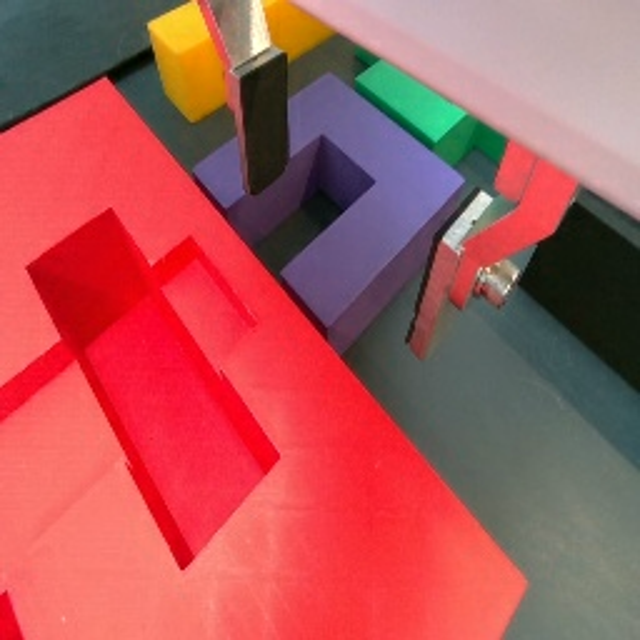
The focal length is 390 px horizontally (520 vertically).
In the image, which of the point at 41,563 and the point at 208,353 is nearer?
the point at 41,563

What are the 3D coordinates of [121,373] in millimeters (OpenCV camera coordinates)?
(-86, 17, 174)

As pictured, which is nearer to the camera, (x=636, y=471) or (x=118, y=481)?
(x=118, y=481)

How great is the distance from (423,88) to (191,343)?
177mm

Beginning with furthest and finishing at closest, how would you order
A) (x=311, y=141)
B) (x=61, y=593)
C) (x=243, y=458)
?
(x=311, y=141)
(x=243, y=458)
(x=61, y=593)

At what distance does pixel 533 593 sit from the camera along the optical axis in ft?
0.48

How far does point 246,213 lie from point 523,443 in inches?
6.04

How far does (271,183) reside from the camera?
7.97 inches

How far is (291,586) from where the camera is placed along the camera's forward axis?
0.10 m

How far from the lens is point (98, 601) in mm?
97

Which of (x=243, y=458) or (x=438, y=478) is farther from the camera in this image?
(x=243, y=458)

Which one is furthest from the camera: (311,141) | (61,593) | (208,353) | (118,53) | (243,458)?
(118,53)

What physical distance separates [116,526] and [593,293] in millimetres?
203

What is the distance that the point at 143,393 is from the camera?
0.559 feet

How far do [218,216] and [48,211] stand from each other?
0.220ft

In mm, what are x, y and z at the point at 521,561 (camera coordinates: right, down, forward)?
(82, 70, 151)

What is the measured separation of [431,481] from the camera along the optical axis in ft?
0.36

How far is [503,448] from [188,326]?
0.14 meters

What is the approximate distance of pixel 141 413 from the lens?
0.546 ft

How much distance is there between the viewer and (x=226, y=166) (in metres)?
0.20

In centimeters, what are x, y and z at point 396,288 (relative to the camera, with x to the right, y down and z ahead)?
(4.3, -1.3, 20.1)

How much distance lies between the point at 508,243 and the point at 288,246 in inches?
5.32

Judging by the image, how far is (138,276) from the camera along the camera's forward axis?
181 mm
